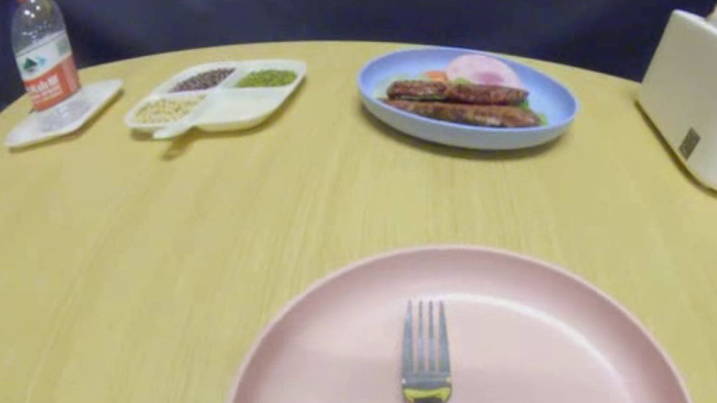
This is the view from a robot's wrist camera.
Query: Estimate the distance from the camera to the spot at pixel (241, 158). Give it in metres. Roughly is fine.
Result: roughly 0.35 metres
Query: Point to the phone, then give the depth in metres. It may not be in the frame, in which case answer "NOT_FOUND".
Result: NOT_FOUND
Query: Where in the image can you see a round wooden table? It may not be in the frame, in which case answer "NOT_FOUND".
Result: (77, 360)
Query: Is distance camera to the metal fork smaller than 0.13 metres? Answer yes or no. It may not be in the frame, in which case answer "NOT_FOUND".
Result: no
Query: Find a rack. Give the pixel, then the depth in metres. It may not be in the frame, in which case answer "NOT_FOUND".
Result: NOT_FOUND
